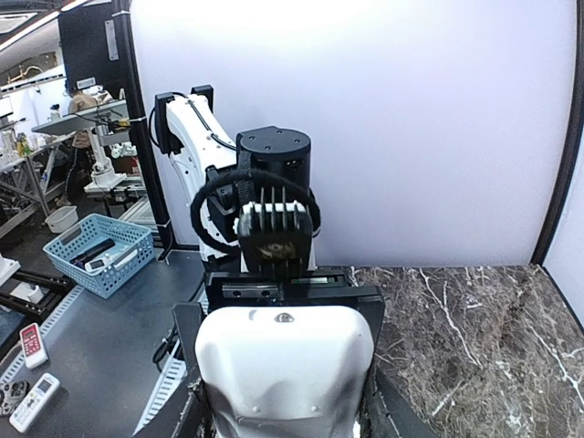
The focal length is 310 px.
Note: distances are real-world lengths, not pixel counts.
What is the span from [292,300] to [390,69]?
0.52 meters

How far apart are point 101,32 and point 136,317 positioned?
67.0cm

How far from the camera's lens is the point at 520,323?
1.575 ft

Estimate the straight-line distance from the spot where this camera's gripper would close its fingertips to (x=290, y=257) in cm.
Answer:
8.2

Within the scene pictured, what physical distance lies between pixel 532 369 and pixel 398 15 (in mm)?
694

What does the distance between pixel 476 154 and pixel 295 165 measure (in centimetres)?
54.6

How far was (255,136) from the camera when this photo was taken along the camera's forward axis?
255 millimetres

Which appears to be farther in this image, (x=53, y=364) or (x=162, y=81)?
(x=162, y=81)

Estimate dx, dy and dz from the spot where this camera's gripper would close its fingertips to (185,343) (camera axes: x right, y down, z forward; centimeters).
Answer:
(-6.2, 2.6, 8.6)

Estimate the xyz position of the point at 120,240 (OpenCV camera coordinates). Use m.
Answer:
(-0.468, 0.060, 0.817)

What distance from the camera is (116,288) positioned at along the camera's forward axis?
0.67 m

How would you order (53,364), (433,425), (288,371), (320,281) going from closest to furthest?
(288,371) → (320,281) → (433,425) → (53,364)

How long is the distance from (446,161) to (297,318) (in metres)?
0.64

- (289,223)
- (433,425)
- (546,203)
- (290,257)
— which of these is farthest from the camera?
(546,203)

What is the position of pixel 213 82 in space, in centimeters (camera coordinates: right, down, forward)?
(-14.4, -28.4, 59.5)

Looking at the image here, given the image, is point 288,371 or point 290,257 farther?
point 290,257

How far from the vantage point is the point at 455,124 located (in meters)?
0.56

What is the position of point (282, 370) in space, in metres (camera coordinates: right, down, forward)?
(0.000, 0.041, 0.078)

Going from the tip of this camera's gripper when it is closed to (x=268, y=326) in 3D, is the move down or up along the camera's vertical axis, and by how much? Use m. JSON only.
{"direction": "up", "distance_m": 0.023}

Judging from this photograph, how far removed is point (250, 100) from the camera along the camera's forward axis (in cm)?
60.6

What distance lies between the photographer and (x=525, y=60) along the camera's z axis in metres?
0.46

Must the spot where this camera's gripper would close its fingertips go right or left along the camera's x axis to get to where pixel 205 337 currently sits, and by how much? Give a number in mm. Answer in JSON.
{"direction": "left", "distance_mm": 22}

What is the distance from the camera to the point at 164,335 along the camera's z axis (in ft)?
1.80

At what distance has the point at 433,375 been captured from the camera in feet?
1.41

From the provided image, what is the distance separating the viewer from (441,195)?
63.6 cm

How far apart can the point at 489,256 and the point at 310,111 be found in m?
0.58

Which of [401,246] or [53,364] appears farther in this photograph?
[401,246]
